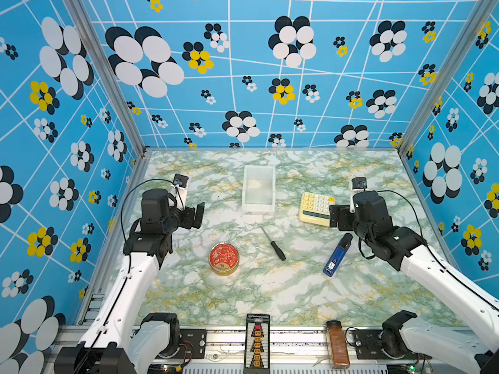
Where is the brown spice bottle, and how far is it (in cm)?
(338, 347), 70.9 cm
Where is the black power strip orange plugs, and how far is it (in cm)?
(257, 362), 70.5 cm
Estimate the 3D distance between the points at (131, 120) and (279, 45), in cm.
66.8
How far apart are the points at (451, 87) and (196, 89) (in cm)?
91.1
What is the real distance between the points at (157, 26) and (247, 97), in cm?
38.3
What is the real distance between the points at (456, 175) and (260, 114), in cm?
74.2
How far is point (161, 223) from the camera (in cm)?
61.1
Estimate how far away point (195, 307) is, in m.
0.815
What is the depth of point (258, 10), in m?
0.835
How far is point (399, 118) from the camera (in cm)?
113.1
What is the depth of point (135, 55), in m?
0.938
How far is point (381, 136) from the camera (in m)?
1.212
